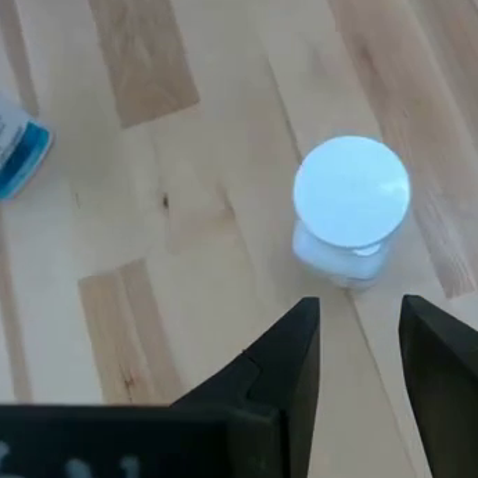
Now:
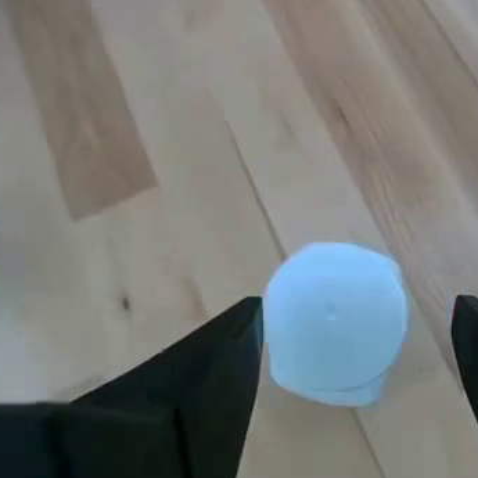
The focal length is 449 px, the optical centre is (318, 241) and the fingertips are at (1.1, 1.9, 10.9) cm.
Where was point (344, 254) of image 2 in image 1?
[365, 146]
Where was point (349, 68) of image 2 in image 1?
[379, 14]
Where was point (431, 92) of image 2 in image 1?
[450, 42]
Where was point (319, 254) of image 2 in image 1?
[345, 140]
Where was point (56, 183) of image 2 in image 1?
[110, 93]
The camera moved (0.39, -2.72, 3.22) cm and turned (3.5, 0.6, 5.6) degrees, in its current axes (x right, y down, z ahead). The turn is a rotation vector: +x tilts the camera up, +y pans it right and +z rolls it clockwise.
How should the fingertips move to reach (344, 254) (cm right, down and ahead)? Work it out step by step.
Same point in image 1: (365, 146)
Lens distortion: small
Corrected for the turn = (365, 146) rotated by (-3.5, -0.6, -5.6) degrees = (352, 171)
Disparity in y = 171 - 254 = -83 px
Pixels from centre = 171 - 241 = -70 px
Depth = (focal length × move down - pixels from centre × move ahead) / disparity = (449 × (-2.72) - (-70) × 3.22) / (-83) = (-1221.28 - (-225.4)) / (-83) = -995.88 / (-83) = 12.0 cm
Right of the camera = (x - centre x) × depth / focal length = (344 - 318) × 12.0 / 449 = 0.7 cm
Down from the camera = (y - centre y) × depth / focal length = (254 - 241) × 12.0 / 449 = 0.3 cm
From the fingertips = (right, down, depth) - fingertips = (0.7, 0.3, 12.0) - (1.1, 1.9, 10.9) = (-0.4, -1.6, 1.1) cm
Between the fingers? no
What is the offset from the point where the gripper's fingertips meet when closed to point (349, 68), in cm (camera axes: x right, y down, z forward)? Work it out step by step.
Same point in image 1: (379, 14)
Lens distortion: small
Corrected for the turn = (379, 14) rotated by (-3.5, -0.6, -5.6) degrees = (352, 43)
Disparity in y = 43 - 68 = -25 px
Pixels from centre = 43 - 241 = -198 px
Depth = (focal length × move down - pixels from centre × move ahead) / disparity = (449 × (-2.72) - (-198) × 3.22) / (-25) = (-1221.28 - (-637.56)) / (-25) = -583.72 / (-25) = 23.3 cm
Right of the camera = (x - centre x) × depth / focal length = (349 - 318) × 23.3 / 449 = 1.6 cm
Down from the camera = (y - centre y) × depth / focal length = (68 - 241) × 23.3 / 449 = -9.0 cm
From the fingertips = (right, down, depth) - fingertips = (1.6, -9.0, 23.3) - (1.1, 1.9, 10.9) = (0.5, -10.9, 12.4) cm
Between the fingers? no
